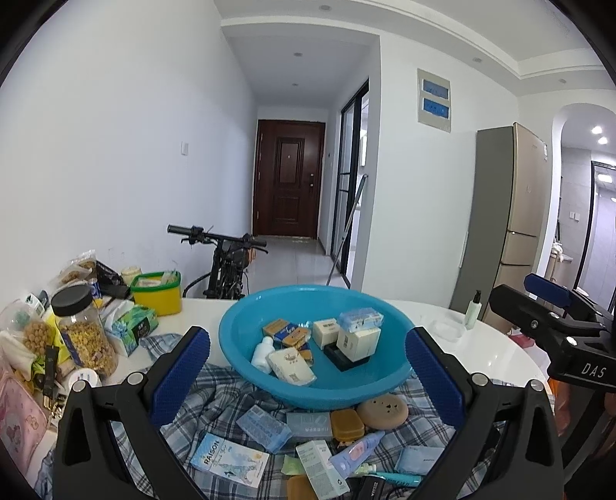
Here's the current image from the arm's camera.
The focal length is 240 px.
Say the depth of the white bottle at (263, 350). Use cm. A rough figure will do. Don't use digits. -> thirty-nine centimetres
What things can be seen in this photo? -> A blue basin holding small packs and boxes, a plaid cloth with more small items, a jar, a yellow-green tub, a folded bike or scooter, a fridge, a brown door and black gripper parts.
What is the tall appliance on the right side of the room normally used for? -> Keeping food cold
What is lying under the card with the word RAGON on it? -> A plaid cloth
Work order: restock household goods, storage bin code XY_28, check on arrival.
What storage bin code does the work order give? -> XY_28
